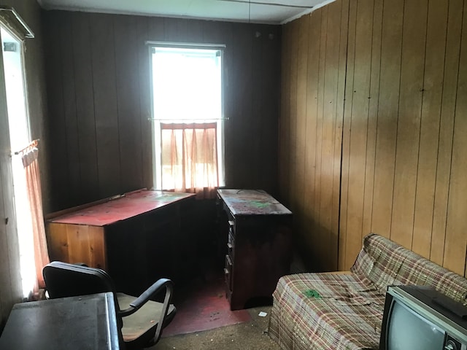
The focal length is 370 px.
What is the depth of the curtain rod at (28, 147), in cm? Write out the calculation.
Edges: (13, 152), (38, 143)
Real span ≈ 17.0 cm
Apparent span = sqrt((38 - 13)^2 + (152 - 143)^2) = 27 px
Distance from the camera = focal length * real span / apparent span = 370 * 17.0 / 27 = 233.0 cm
